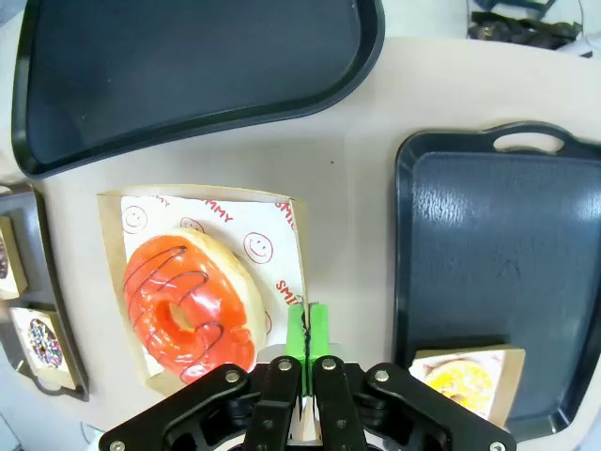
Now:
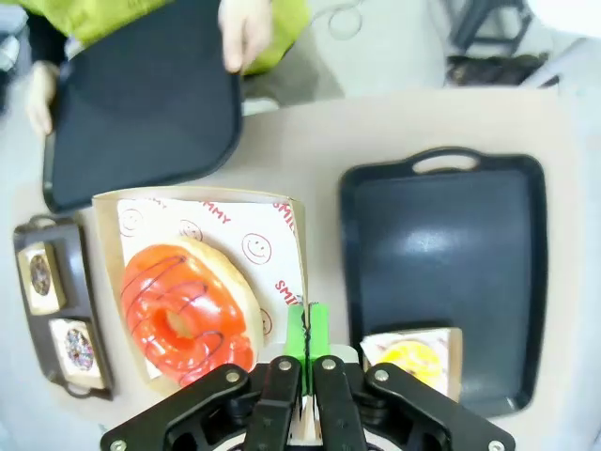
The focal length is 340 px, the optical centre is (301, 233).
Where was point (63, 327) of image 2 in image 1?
[25, 316]
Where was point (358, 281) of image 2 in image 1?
[405, 284]
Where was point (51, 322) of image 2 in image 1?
[12, 310]
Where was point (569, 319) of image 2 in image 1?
out of view
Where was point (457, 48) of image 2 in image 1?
[481, 5]
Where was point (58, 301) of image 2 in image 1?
[17, 284]
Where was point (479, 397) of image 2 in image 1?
[517, 414]
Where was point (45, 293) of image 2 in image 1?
[4, 276]
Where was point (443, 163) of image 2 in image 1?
[522, 141]
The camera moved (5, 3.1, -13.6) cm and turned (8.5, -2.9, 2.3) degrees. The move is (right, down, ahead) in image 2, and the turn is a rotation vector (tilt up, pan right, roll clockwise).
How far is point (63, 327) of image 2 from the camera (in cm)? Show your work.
Same point in image 1: (25, 316)
Lens distortion: too large to triangulate
Estimated depth ≈ 56.9 cm
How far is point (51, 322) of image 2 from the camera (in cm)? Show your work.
Same point in image 1: (12, 310)
Lens distortion: too large to triangulate
Estimated depth ≈ 57.4 cm
